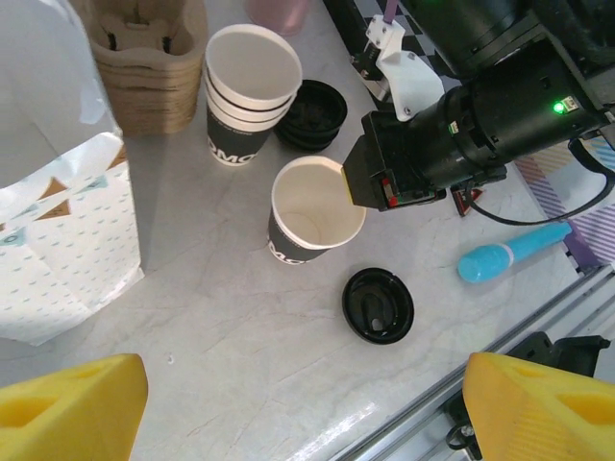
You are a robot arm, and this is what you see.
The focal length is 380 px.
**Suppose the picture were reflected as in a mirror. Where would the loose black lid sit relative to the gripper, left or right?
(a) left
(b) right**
a

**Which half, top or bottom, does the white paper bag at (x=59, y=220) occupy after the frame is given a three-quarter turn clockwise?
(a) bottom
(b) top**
a

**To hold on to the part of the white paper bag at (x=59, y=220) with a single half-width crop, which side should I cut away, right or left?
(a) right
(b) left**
a

